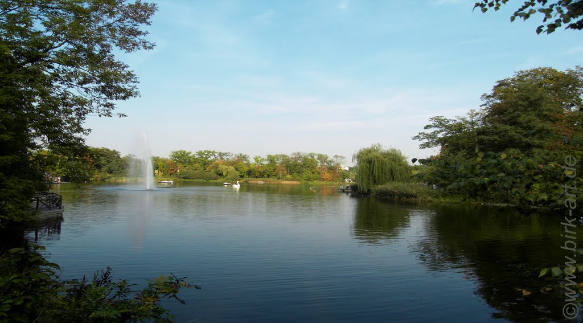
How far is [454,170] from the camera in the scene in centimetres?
435

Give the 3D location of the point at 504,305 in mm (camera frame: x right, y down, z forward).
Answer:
(4029, 2711, 7008)

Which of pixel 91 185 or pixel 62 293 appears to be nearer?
pixel 62 293

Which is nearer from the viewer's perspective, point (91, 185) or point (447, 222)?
point (447, 222)

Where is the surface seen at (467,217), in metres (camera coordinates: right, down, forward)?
(10.19, 3.26, 21.44)

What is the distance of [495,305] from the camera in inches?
278

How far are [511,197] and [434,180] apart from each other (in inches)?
33.2

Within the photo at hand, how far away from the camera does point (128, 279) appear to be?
8211 mm

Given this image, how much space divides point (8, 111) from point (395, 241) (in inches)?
487

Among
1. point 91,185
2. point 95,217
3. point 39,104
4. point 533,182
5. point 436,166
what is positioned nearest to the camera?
point 533,182

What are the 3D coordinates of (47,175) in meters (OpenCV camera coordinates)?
(-7.67, 0.43, 11.66)

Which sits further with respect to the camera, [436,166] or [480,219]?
[480,219]

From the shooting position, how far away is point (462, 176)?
4.29m

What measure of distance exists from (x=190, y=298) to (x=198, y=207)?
18.9m

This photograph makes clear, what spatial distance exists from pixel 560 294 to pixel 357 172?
115 feet

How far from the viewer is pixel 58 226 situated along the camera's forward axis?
606 inches

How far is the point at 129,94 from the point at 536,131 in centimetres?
952

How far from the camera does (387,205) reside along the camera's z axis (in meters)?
29.5

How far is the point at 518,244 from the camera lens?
1300cm

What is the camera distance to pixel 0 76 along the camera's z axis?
719cm

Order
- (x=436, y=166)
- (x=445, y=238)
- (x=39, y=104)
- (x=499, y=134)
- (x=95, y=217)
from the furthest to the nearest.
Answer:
(x=499, y=134) > (x=95, y=217) > (x=445, y=238) > (x=39, y=104) > (x=436, y=166)

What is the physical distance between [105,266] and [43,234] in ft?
19.0

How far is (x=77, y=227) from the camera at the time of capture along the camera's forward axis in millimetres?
15586
